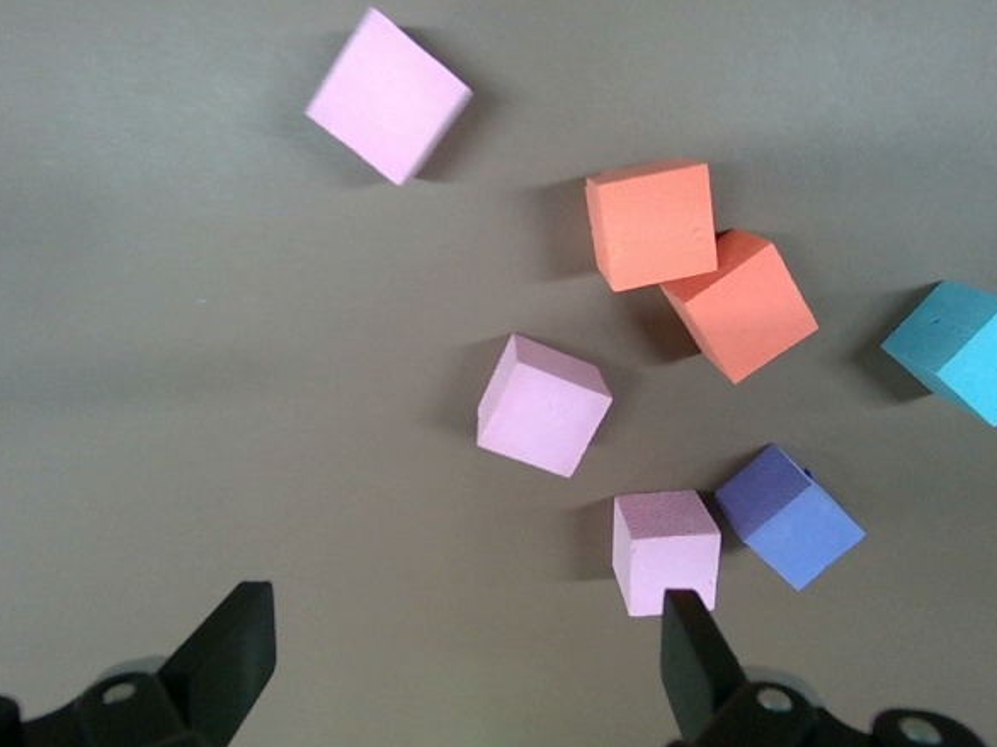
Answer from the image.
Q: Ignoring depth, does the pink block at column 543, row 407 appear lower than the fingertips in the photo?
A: no
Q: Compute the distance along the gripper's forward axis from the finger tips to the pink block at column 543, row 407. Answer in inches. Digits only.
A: 9.3
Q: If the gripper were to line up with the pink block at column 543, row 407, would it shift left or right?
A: right
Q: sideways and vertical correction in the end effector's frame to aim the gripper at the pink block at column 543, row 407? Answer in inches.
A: right: 1.2; up: 0.8
